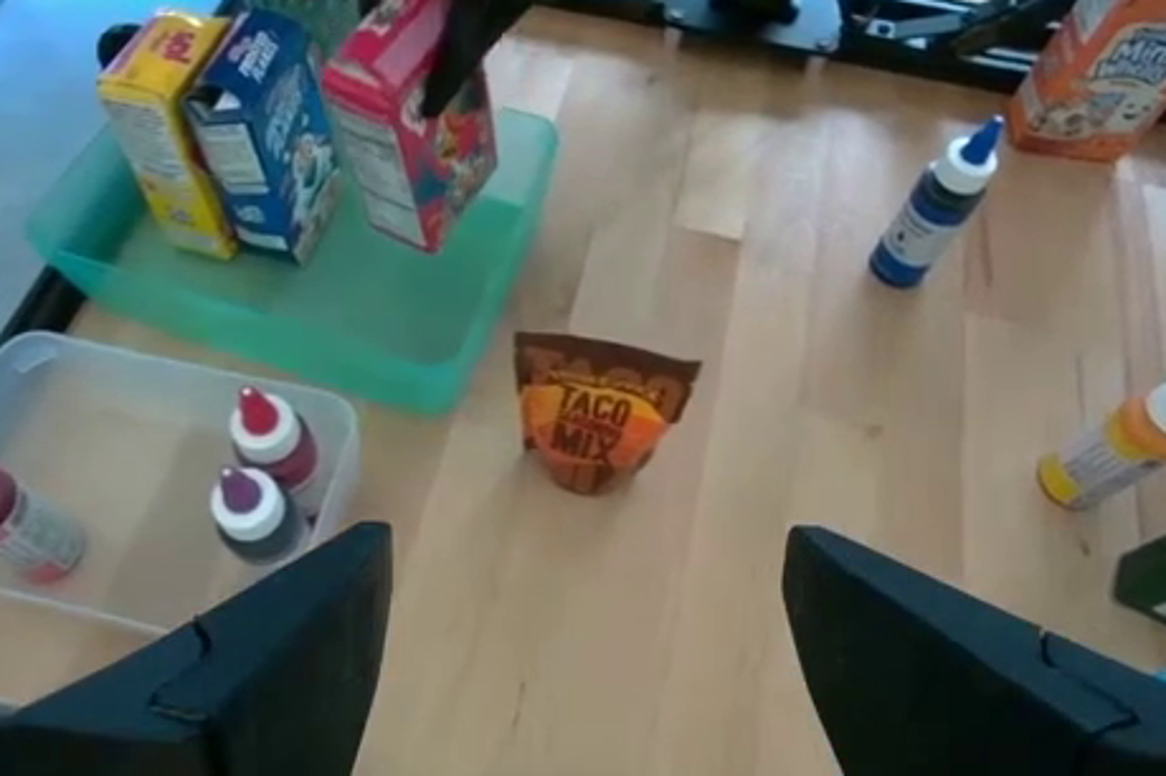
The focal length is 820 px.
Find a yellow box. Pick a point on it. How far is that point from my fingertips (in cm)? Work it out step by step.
Where the fingertips would meet: pixel (585, 560), depth ~ 11.0 cm
Yellow box: pixel (158, 100), depth ~ 40.4 cm
Ahead = object depth - fingertip depth = 40.4 - 11.0 = 29.4 cm
Right of the fingertips ~ -18.4 cm
Down from the fingertips ~ -17.6 cm
Total distance = sqrt(ahead**2 + right**2 + down**2) = sqrt(29.4**2 + (-18.4)**2 + (-17.6)**2) = 38.9 cm
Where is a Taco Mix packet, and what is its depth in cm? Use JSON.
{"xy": [596, 419], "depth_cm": 38.6}
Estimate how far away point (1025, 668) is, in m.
0.067
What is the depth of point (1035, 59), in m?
0.587
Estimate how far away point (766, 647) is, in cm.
40.7
